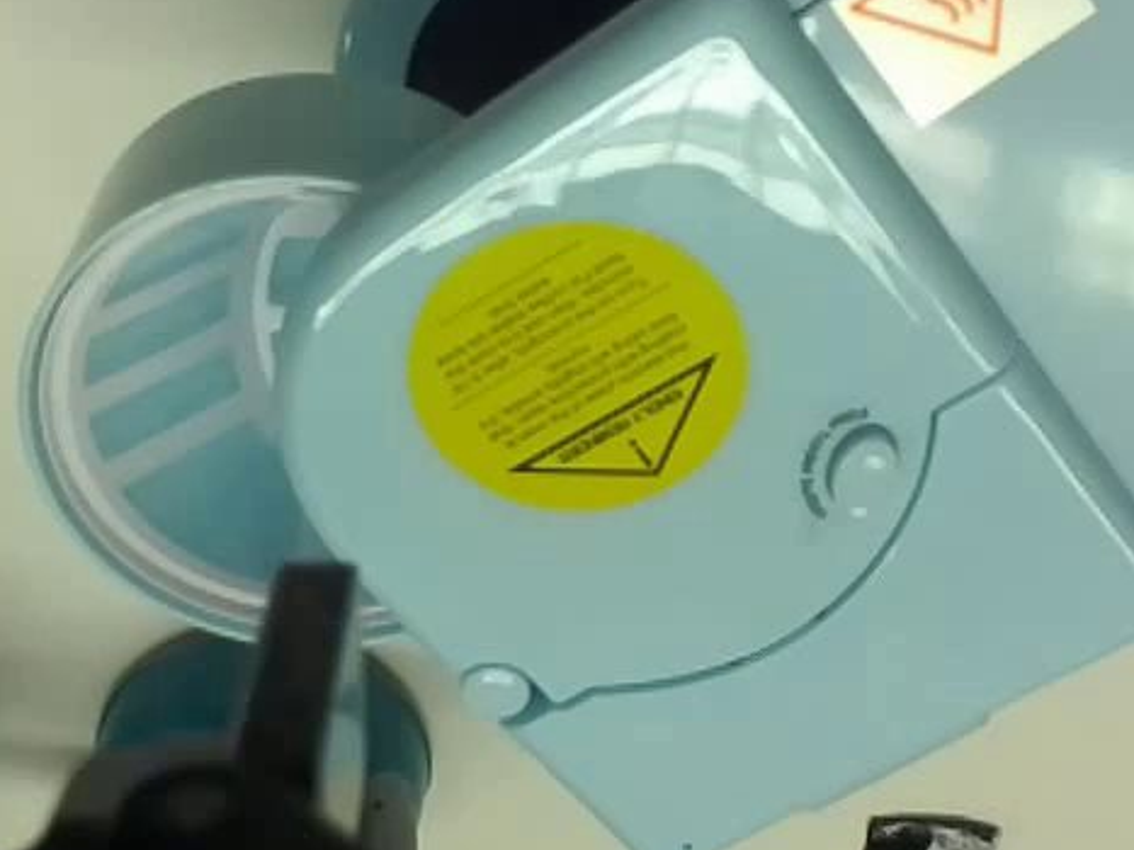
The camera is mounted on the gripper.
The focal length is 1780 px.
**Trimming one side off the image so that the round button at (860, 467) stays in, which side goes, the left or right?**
left

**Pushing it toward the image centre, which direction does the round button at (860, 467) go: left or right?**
left

